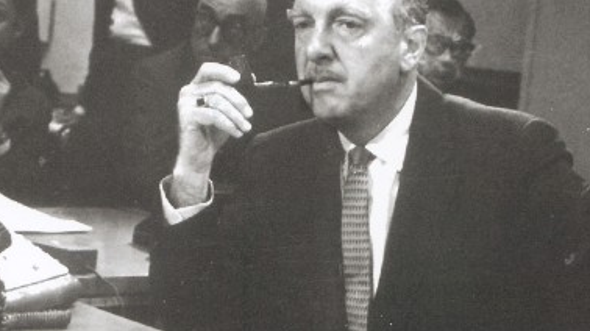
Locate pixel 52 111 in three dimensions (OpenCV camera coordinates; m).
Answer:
(-0.73, -0.16, 3.50)

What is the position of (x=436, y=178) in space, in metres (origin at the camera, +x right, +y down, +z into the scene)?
(0.24, 0.02, 2.01)

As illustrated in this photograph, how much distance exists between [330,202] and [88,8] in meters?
1.70

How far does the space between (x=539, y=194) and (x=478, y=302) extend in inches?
8.3

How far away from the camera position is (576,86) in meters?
3.20

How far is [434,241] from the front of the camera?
6.52 feet

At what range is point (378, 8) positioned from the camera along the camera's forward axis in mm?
2089

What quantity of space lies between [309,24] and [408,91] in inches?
8.7

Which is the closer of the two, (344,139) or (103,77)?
(344,139)

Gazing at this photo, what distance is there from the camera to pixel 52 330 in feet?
5.72

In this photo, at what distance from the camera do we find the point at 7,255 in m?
1.80

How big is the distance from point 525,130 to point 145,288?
2.69 feet

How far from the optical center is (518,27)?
3.25 metres

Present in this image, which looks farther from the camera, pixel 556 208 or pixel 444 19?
pixel 444 19

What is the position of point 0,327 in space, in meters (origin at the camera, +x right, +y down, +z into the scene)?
(-0.37, 0.21, 1.48)

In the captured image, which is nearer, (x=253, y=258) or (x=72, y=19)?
(x=253, y=258)

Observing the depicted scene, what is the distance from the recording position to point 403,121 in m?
2.11

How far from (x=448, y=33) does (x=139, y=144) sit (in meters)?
0.98

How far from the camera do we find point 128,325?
5.90ft

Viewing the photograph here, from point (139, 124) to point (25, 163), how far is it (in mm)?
362

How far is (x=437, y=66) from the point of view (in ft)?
10.9
